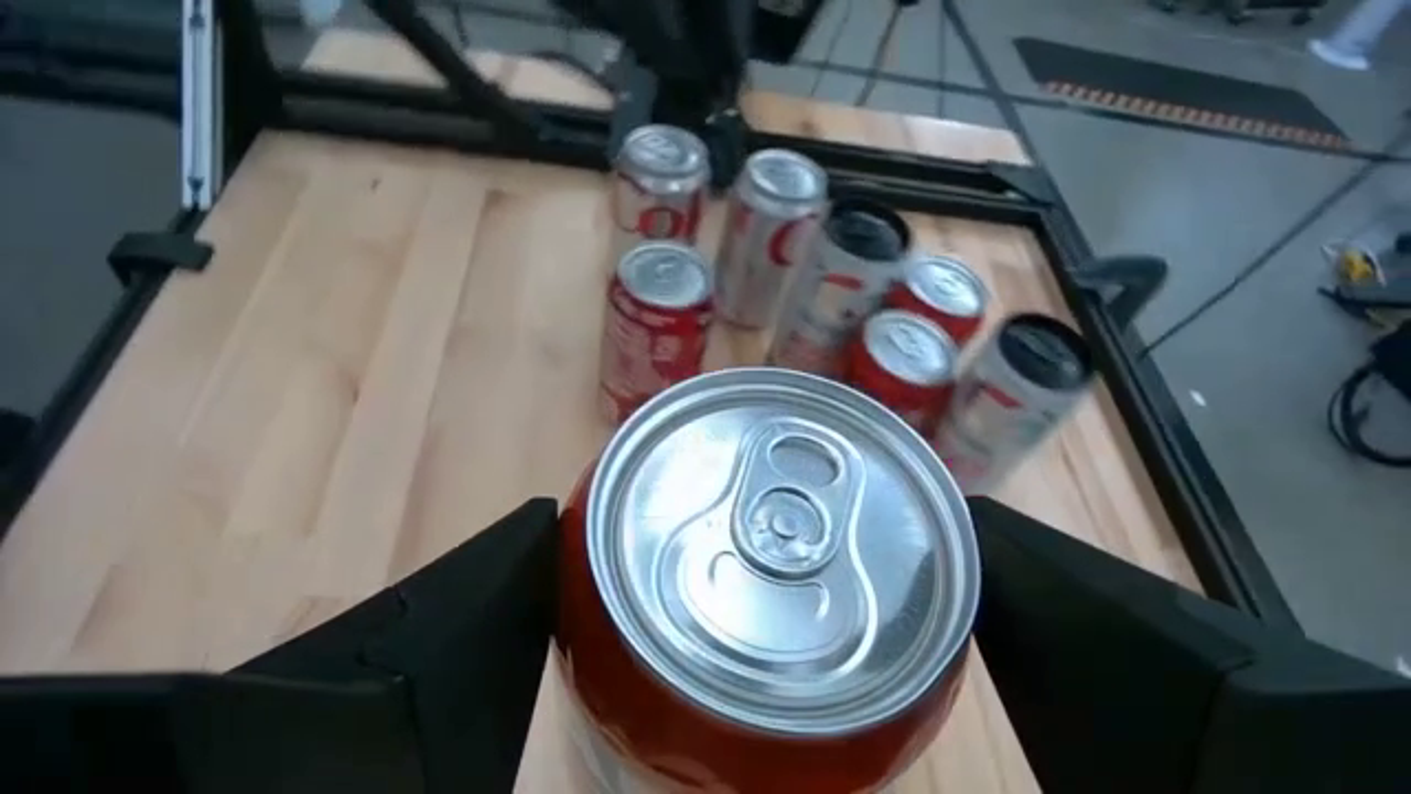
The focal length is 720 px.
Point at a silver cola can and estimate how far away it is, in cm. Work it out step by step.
Location: (1026, 382)
Opposite edges: (972, 364), (1044, 435)
Apparent size = √((1044 - 972)² + (435 - 364)²) = 101 px
Real size ≈ 5.3 cm
Depth = focal length × real size / apparent size = 720 × 5.3 / 101 = 37.8 cm
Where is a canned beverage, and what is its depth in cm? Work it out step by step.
Location: (781, 186)
Opposite edges: (739, 322), (792, 152)
Apparent size = √((792 - 739)² + (322 - 152)²) = 178 px
Real size ≈ 12.9 cm
Depth = focal length × real size / apparent size = 720 × 12.9 / 178 = 52.2 cm
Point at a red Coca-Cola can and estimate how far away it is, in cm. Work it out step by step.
Location: (658, 290)
Opposite edges: (605, 328), (706, 340)
Apparent size = √((706 - 605)² + (340 - 328)²) = 102 px
Real size ≈ 5.8 cm
Depth = focal length × real size / apparent size = 720 × 5.8 / 102 = 40.9 cm
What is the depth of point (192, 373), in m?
0.45
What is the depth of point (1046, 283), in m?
0.67
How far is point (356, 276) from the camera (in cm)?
52.4
